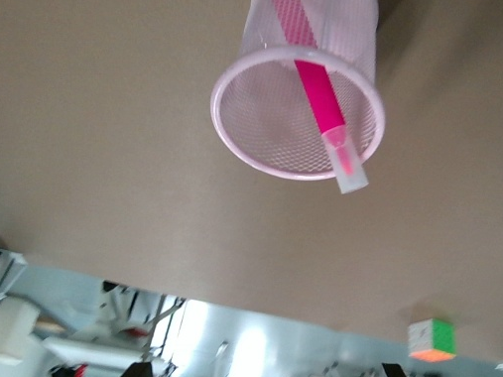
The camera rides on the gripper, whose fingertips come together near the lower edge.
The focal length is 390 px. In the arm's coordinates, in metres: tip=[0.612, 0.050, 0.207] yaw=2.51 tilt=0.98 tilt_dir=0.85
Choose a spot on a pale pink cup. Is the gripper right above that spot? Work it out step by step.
Pale pink cup: at (290, 103)
Where the gripper would land: (315, 57)
Offset right in the picture ≈ -0.012 m
Offset up in the picture ≈ -0.002 m
Picture right, in the arm's axes = (cos(yaw), sin(yaw)) = (cos(2.51), sin(2.51)) = (-0.807, 0.590)
Picture up, in the arm's axes = (-sin(yaw), cos(yaw)) = (-0.590, -0.807)
Move = offset right · picture right + offset up · picture up = -0.012 · (-0.807, 0.590) + (-0.002) · (-0.590, -0.807) = (0.011, -0.005) m
New position = tip + move = (0.612, 0.050) + (0.011, -0.005) = (0.623, 0.045) m
Length of the move = √(0.011² + (-0.005)²) = 0.012 m
Lined up (within 0.02 m)? 0.012 < 0.02, so yes
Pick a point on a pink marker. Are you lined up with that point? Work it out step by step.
Pink marker: at (319, 94)
Where the gripper would land: (315, 57)
Offset right in the picture ≈ 0.009 m
Offset up in the picture ≈ 0.037 m (measured parallel to the ground, though from here the point appears below the landing spot)
Picture right, in the arm's axes = (cos(yaw), sin(yaw)) = (cos(2.51), sin(2.51)) = (-0.807, 0.590)
Picture up, in the arm's axes = (-sin(yaw), cos(yaw)) = (-0.590, -0.807)
Move = offset right · picture right + offset up · picture up = 0.009 · (-0.807, 0.590) + 0.037 · (-0.590, -0.807) = (-0.029, -0.025) m
New position = tip + move = (0.612, 0.050) + (-0.029, -0.025) = (0.583, 0.025) m
Length of the move = √((-0.029)² + (-0.025)²) = 0.038 m
Lined up (within 0.02 m)? 0.038 ≥ 0.02, so no
